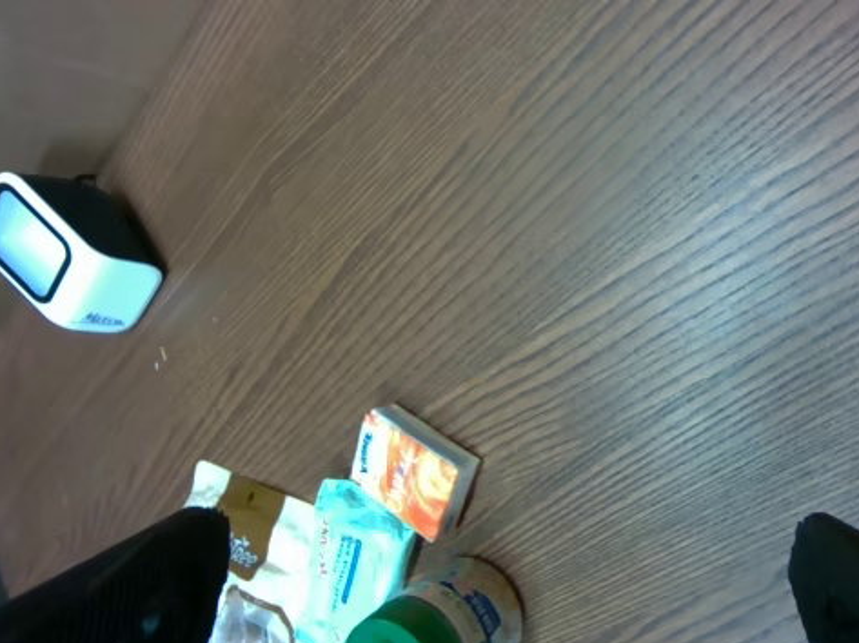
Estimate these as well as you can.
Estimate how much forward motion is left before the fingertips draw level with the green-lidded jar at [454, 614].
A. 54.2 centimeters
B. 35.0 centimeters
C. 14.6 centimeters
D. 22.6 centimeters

C. 14.6 centimeters

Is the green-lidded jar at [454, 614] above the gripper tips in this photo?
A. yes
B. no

B. no

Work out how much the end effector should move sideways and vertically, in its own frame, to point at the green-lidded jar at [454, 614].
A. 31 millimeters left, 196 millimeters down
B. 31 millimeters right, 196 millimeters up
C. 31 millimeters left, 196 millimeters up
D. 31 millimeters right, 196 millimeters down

A. 31 millimeters left, 196 millimeters down

